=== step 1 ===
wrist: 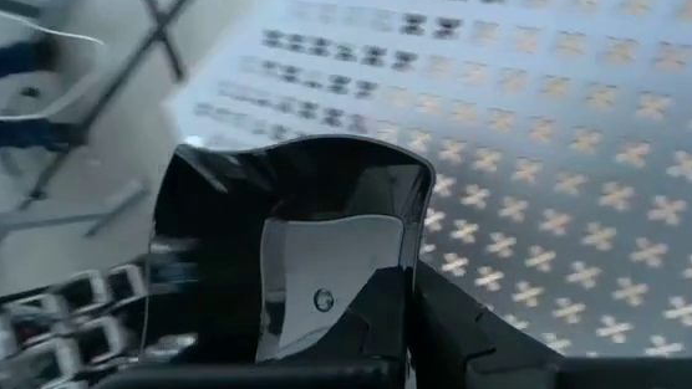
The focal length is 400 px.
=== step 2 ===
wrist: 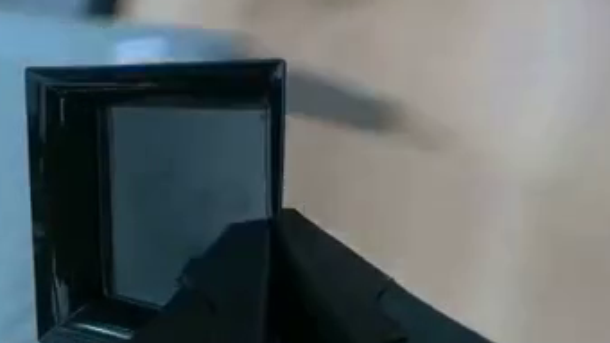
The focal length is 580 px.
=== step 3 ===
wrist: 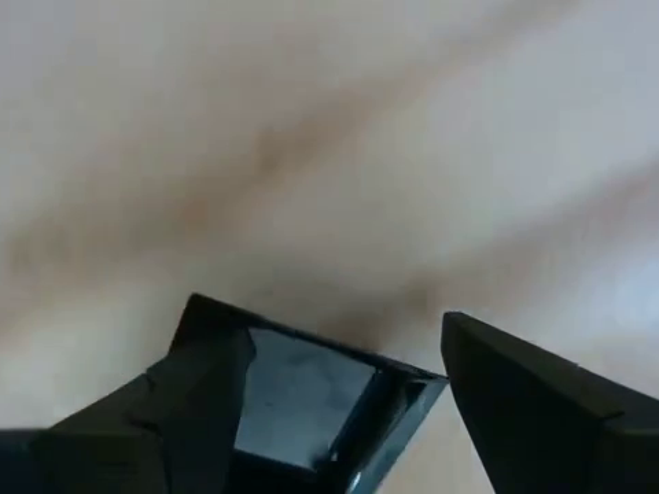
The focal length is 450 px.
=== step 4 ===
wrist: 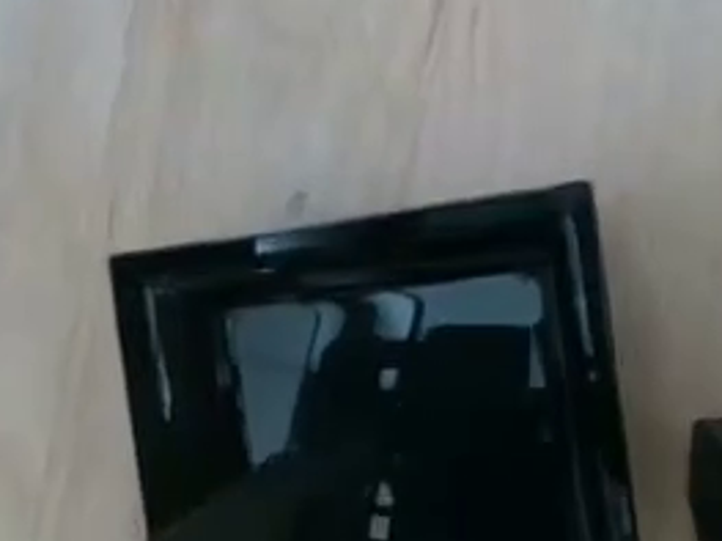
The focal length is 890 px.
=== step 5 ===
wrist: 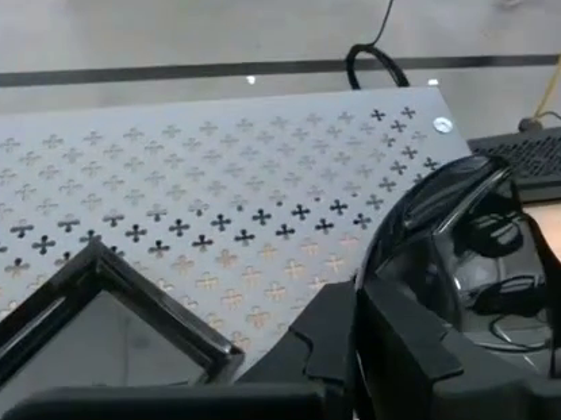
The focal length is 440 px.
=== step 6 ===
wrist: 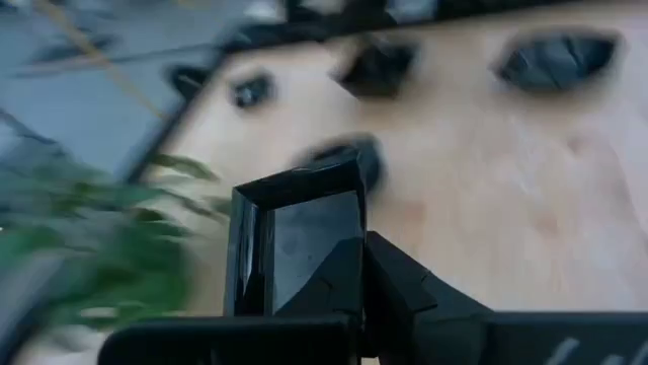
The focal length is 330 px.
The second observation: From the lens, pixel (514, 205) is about 27.1 cm away.
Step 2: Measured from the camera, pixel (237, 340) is 6.2 cm away.
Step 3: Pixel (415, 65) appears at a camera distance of 8.8 cm.
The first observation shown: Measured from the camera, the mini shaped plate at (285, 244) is 14.4 cm away.
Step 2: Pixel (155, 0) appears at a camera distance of 39.2 cm.
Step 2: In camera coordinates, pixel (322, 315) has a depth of 7.3 cm.
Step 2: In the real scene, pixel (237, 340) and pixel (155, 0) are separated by 37.1 cm, point to point.
